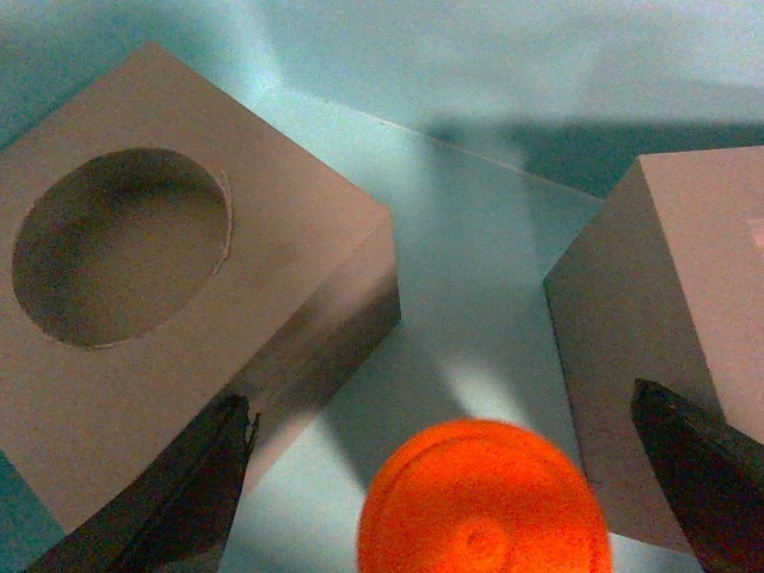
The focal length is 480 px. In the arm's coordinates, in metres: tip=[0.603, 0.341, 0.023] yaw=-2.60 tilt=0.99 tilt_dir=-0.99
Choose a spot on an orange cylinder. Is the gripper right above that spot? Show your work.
Orange cylinder: at (484, 509)
Going straight down, the gripper lands at: (419, 398)
Error right in the picture ~ 0.010 m
Error up in the picture ~ -0.021 m
Picture right, in the arm's axes = (cos(yaw), sin(yaw)) = (cos(-2.60), sin(-2.60)) = (-0.857, -0.516)
Picture up, in the arm's axes = (-sin(yaw), cos(yaw)) = (0.516, -0.857)
Move = error right * picture right + error up * picture up = 0.010 * (-0.857, -0.516) + (-0.021) * (0.516, -0.857) = (-0.019, 0.013) m
New position = tip + move = (0.603, 0.341) + (-0.019, 0.013) = (0.584, 0.354) m
Length of the move = sqrt((-0.019)**2 + 0.013**2) = 0.023 m
Lined up (within 0.02 m)? 0.023 >= 0.02, so no
